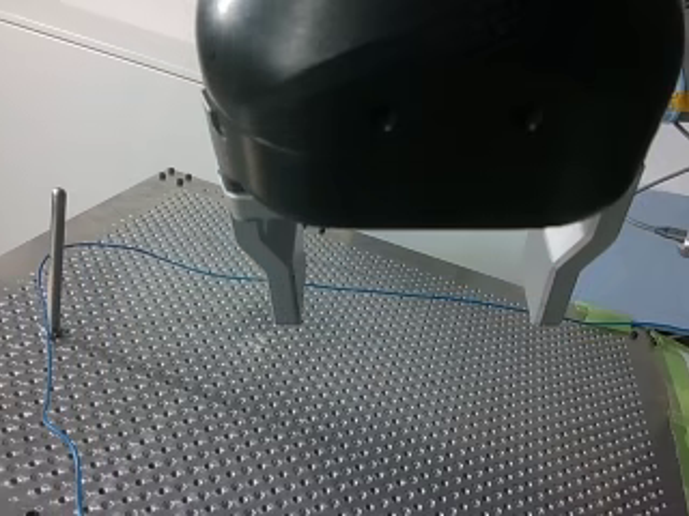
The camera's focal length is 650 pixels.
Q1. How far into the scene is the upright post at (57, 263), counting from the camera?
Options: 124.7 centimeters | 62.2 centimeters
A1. 62.2 centimeters

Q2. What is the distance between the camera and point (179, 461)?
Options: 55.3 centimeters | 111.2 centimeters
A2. 55.3 centimeters

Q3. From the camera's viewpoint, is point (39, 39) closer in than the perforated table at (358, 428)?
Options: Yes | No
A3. No

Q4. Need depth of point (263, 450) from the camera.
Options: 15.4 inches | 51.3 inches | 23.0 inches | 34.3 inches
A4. 23.0 inches

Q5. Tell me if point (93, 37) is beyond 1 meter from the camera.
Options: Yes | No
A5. Yes

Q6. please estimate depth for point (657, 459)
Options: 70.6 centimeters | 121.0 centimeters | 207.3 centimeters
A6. 70.6 centimeters

